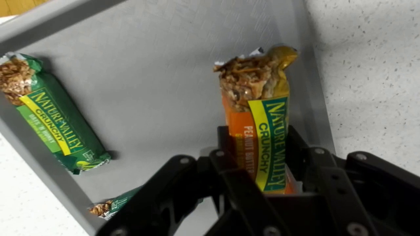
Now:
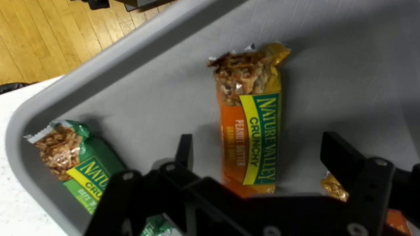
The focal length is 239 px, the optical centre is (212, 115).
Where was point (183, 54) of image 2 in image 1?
[127, 11]
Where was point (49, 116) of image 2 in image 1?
[6, 49]
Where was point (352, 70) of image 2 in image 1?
[259, 45]
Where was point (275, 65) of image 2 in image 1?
moved
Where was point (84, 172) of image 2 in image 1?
[34, 100]
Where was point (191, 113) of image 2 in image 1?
[131, 64]
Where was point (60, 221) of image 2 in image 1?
[13, 142]
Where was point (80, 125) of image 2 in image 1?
[33, 60]
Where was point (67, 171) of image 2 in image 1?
[20, 98]
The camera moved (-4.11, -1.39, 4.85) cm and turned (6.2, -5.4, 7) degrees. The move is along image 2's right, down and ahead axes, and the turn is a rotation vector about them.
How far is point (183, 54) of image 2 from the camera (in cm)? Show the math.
Match in image 1: (127, 11)
Lens distortion: small
With the camera's turn undone = (127, 11) rotated by (-6.2, 5.4, -7) degrees = (145, 52)
Shift in x = 145 - 183 = -38 px
Pixels from centre = 145 - 212 = -67 px
Depth = (focal length * move right - pixels from centre * move ahead) / shift = (239 * (-4.11) - (-67) * 4.85) / (-38) = (-982.29 - (-324.95)) / (-38) = -657.34 / (-38) = 17.3 cm
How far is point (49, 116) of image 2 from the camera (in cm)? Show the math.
Match in image 1: (6, 49)
Lens distortion: small
With the camera's turn undone = (6, 49) rotated by (-6.2, 5.4, -7) degrees = (41, 102)
Shift in y = 102 - 116 = -14 px
Pixels from centre = 102 - 115 = -13 px
Depth = (focal length * move down - pixels from centre * move ahead) / shift = (239 * (-1.39) - (-13) * 4.85) / (-14) = (-332.21 - (-63.05)) / (-14) = -269.16 / (-14) = 19.2 cm
